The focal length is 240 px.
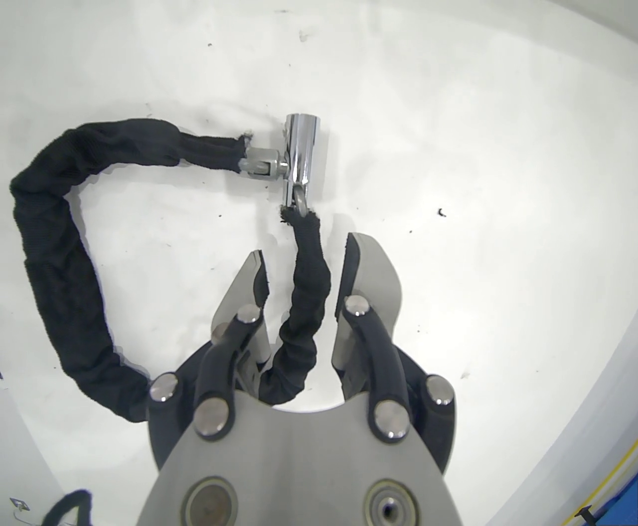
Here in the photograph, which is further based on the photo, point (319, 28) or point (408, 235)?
point (408, 235)

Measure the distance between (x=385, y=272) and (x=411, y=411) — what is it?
0.155ft

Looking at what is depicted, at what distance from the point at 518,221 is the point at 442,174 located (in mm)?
72

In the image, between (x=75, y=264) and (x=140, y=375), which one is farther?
(x=140, y=375)

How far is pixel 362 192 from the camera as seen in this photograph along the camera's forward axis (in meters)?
0.149

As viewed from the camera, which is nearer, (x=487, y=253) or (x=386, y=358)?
(x=386, y=358)

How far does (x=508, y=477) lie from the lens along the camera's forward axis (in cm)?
26.6

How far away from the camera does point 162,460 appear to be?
5.6 centimetres

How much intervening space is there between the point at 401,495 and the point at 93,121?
20.7 cm

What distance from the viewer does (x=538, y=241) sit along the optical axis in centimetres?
16.4

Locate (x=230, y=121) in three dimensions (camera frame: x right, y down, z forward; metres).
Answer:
(-0.042, -0.075, 0.133)

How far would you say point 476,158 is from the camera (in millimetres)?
144

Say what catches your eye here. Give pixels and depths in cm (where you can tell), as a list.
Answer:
- chrome cylinder (302,150): 12.7 cm
- black sleeved chain (54,259)

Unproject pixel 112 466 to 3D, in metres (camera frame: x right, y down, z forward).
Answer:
(-0.198, 0.221, 0.228)

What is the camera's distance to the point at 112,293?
0.166 metres

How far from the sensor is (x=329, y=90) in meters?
0.130

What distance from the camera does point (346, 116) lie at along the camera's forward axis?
5.30 inches

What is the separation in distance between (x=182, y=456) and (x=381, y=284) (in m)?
0.076
